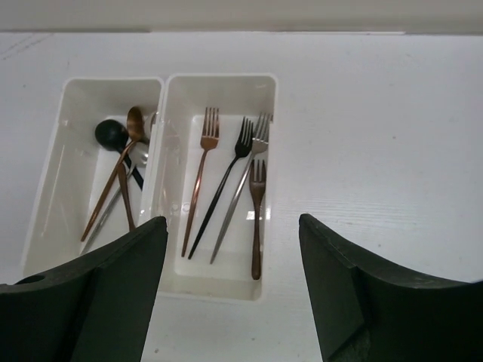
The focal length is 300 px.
[request] Along the approach direction, how far must the gripper still advance to reach the container at (240, 94)?
[reply] 27.0 cm
[request] How far is it, along the gripper's heading, from the fingertips to the brown fork at (257, 173)?
[reply] 19.9 cm
[request] how much further does the gripper need to advance to be level with the black fork at (244, 143)
[reply] 23.9 cm
[request] How far do I need to slide sideways to line up with the brown fork at (257, 173)?
[reply] 2.7 cm to the right
